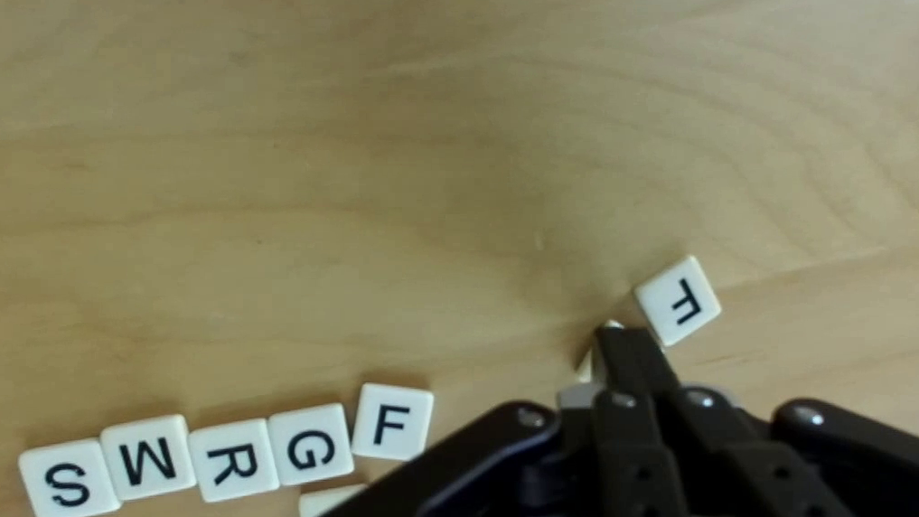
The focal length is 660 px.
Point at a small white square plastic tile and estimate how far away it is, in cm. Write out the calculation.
Location: (392, 420)
Endpoints: (356, 417), (428, 428)
Size in the image = √((428 − 356)² + (428 − 417)²) = 73 px
Physical size ≈ 1.8 cm
Depth = focal length × physical size ÷ size in the image = 660 × 1.8 ÷ 73 = 16.3 cm
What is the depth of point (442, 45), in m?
0.156
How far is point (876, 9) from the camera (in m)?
0.174
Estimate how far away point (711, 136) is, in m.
0.174
